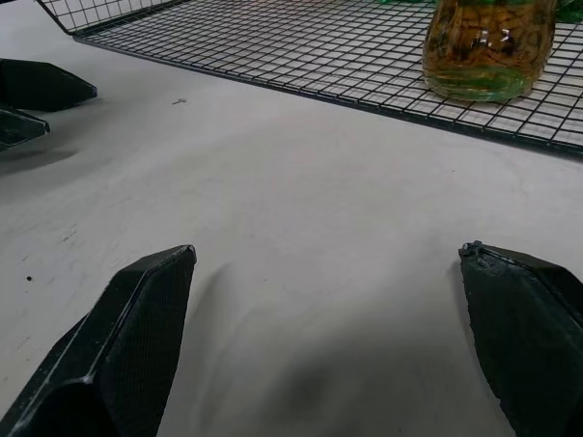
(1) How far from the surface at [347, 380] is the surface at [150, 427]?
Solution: 1.8 inches
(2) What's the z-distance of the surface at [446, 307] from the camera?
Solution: 4.1 inches
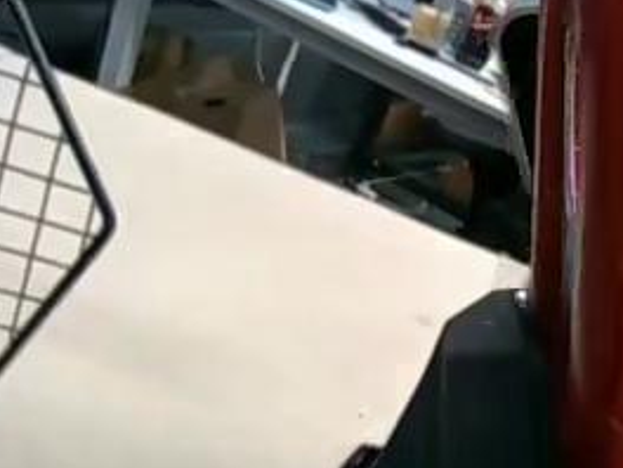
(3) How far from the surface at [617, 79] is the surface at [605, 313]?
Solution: 0.6 inches
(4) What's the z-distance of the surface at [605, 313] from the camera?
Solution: 2.3 inches
